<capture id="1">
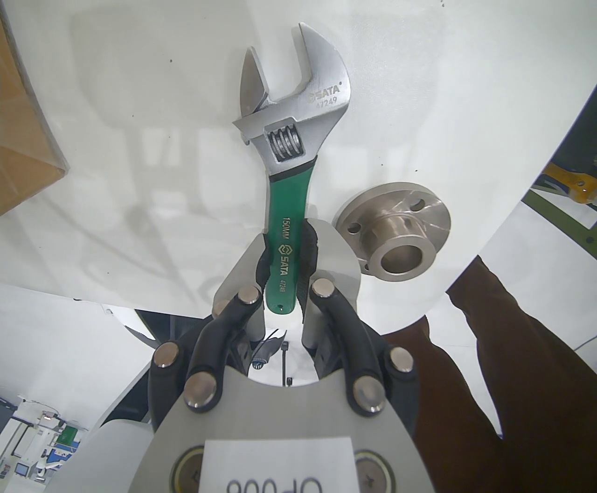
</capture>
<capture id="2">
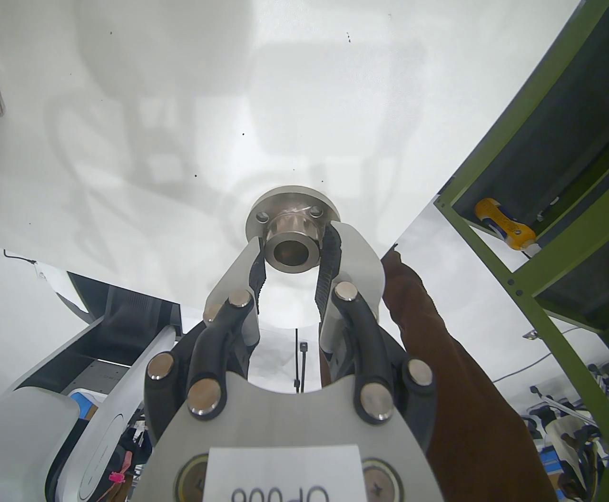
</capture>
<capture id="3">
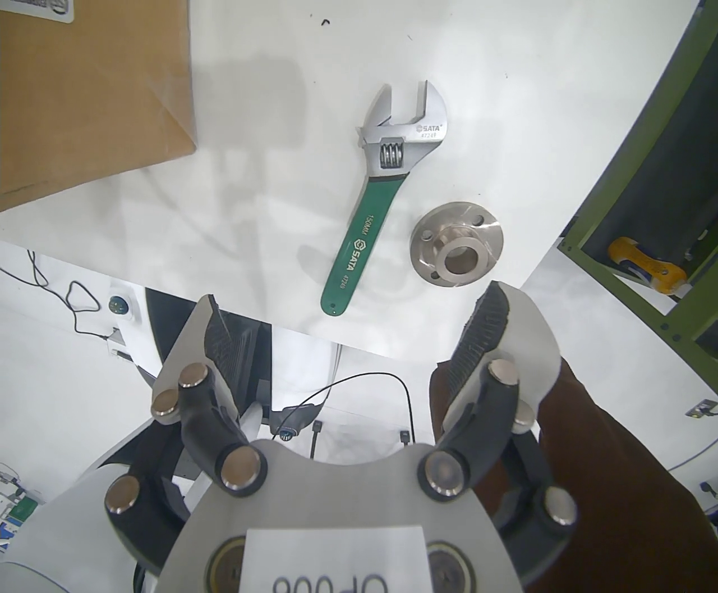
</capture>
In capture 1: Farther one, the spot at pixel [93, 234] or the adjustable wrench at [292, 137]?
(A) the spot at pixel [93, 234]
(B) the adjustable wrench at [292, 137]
(A) the spot at pixel [93, 234]
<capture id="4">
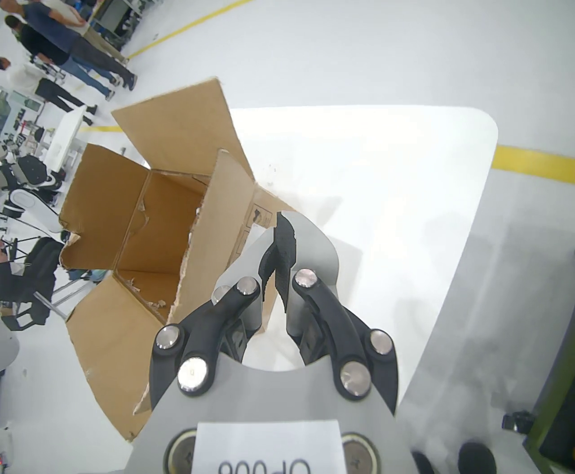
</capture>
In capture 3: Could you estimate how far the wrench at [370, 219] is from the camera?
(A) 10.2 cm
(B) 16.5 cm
(B) 16.5 cm
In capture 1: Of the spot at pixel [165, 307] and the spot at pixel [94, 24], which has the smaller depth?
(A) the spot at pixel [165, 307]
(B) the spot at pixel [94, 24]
(B) the spot at pixel [94, 24]
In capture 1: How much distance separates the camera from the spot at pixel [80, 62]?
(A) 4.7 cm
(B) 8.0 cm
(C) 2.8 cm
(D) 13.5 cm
(B) 8.0 cm
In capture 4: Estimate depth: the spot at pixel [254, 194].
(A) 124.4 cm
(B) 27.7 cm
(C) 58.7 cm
(B) 27.7 cm
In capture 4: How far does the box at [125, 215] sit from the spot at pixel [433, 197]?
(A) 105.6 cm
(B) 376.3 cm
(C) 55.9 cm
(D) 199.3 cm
(C) 55.9 cm
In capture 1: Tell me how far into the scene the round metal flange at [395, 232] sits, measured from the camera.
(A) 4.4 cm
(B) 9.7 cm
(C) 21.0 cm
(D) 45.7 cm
(B) 9.7 cm
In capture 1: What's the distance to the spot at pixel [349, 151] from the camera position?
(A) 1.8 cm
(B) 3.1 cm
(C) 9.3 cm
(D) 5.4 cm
(C) 9.3 cm
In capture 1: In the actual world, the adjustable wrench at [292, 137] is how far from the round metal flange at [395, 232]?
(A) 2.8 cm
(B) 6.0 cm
(B) 6.0 cm
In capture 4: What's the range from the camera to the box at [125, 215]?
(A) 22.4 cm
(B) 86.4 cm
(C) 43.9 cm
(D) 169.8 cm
(C) 43.9 cm
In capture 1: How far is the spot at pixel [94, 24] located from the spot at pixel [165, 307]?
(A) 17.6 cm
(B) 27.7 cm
(A) 17.6 cm
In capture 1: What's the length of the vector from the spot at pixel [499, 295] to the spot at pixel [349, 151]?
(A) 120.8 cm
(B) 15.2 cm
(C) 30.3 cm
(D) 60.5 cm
(D) 60.5 cm
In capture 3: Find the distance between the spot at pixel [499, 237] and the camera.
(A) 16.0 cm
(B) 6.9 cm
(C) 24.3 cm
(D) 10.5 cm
(A) 16.0 cm
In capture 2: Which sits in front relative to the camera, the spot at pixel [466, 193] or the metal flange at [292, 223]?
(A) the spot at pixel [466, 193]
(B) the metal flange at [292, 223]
(B) the metal flange at [292, 223]
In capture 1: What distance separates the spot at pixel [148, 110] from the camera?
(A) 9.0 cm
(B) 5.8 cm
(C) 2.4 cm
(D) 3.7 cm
(A) 9.0 cm
